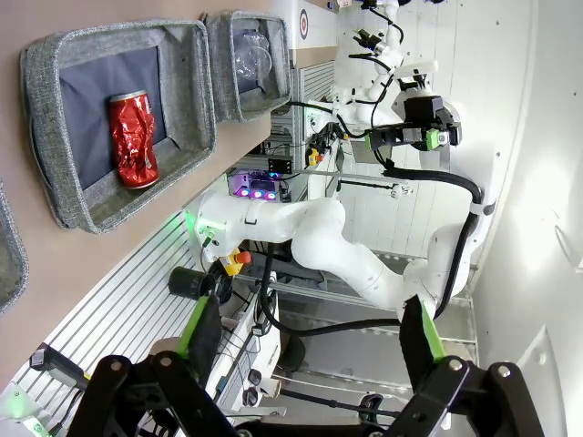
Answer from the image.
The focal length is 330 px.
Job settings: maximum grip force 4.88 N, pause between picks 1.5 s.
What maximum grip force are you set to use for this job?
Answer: 4.88 N
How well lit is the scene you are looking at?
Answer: The scene is brightly lit, with the white walls looking very bright.
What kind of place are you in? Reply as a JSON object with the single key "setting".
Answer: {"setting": "robotics lab or workspace with white walls"}
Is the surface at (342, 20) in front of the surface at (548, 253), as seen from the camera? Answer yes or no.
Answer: no
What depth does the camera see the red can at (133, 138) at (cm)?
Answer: 39
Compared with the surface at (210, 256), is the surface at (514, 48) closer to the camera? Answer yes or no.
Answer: no
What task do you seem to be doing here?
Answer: Probably sorting or picking items from fabric bins
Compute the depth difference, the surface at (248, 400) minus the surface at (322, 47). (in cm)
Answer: -89
